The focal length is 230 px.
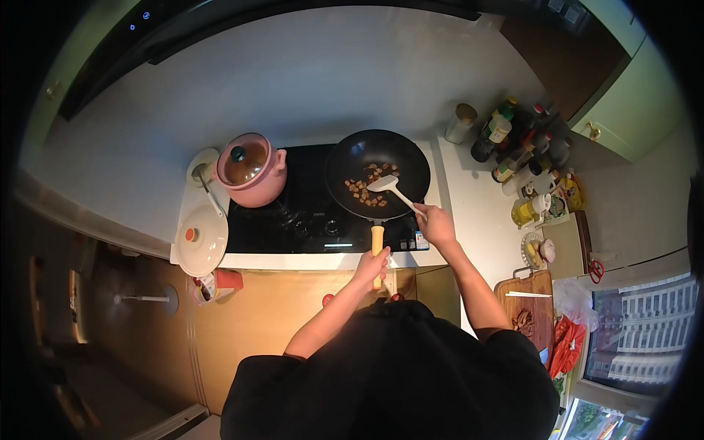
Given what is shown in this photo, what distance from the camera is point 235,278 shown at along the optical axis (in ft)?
4.607

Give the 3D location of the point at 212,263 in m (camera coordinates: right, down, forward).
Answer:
(-0.583, 0.139, 0.777)

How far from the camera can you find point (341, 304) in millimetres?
488

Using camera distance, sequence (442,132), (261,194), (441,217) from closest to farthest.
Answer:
(441,217), (261,194), (442,132)

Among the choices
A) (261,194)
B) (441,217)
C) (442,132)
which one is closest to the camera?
(441,217)

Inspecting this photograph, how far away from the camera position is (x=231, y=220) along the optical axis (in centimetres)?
78.5

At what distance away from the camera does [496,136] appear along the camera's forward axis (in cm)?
60.7

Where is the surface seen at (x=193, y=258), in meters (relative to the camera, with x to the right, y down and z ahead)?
(-0.666, 0.118, 0.746)

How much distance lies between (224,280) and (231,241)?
72.4cm

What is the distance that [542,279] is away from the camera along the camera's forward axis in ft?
2.031

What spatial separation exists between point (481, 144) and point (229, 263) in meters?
1.037

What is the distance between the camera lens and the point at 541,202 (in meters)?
0.546

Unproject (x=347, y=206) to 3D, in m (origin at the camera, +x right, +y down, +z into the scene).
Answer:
(-0.028, -0.073, 0.722)

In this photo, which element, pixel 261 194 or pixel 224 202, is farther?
pixel 224 202

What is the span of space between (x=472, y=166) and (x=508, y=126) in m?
0.229

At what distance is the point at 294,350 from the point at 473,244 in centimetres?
62.4

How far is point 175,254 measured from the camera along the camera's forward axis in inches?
29.58

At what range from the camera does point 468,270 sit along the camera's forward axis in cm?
42.8

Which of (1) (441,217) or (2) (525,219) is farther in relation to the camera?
(2) (525,219)

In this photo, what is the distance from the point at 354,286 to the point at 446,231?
23.8 cm

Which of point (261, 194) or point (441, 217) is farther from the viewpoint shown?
point (261, 194)

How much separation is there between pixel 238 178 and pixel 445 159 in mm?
709

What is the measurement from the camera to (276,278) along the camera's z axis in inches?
59.96
